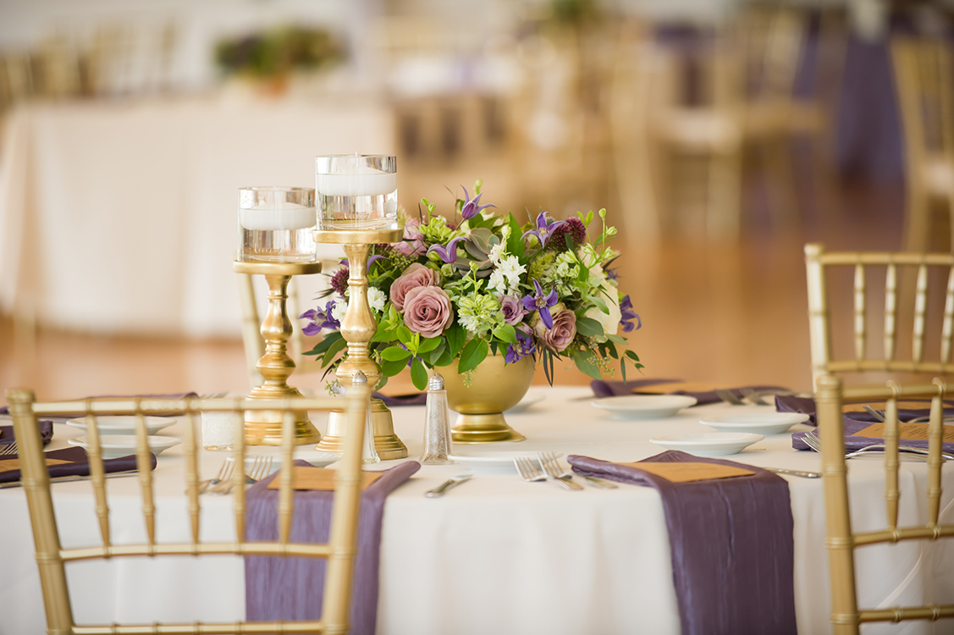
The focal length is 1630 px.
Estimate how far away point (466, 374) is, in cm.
193.4
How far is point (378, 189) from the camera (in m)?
1.863
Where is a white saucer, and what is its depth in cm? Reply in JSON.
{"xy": [708, 442], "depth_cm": 188.3}
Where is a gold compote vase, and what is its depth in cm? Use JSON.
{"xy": [487, 398], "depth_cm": 196.3}
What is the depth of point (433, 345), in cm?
188.0
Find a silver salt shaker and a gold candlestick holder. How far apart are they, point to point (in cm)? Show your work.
Silver salt shaker: at (368, 427), depth ≈ 187.6 cm
Gold candlestick holder: at (360, 340), depth ≈ 188.0 cm
Difference across the image ≈ 10.0 cm
Depth difference = 188.0 - 187.6 = 0.4 cm
Distance = √(difference across the image² + depth difference²) = √(10.0² + 0.4²) = 10.0 cm
